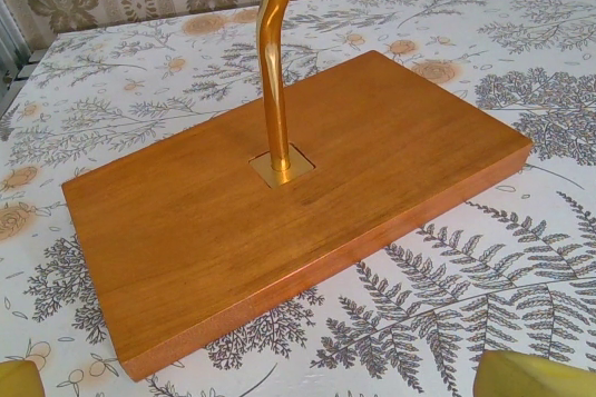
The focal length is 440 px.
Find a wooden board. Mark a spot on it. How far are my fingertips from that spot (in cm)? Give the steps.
Where the fingertips would meet: at (257, 378), depth ≈ 9.4 cm
Wooden board: at (196, 247), depth ≈ 19.4 cm
Ahead = object depth − fingertip depth = 19.4 − 9.4 = 10.0 cm
Right of the fingertips ≈ -2.5 cm
Down from the fingertips ≈ -2.2 cm
Straight-line distance = √(ahead² + right² + down²) = √(10.0² + (-2.5)² + (-2.2)²) = 10.5 cm
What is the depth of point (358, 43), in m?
0.325
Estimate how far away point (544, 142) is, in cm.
22.9
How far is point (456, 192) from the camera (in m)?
0.202
